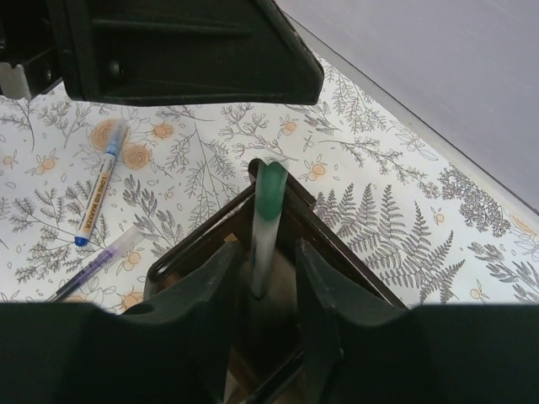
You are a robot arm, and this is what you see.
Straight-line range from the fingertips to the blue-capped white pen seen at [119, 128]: 10.4 inches.
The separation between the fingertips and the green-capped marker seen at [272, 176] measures 1.3 inches.
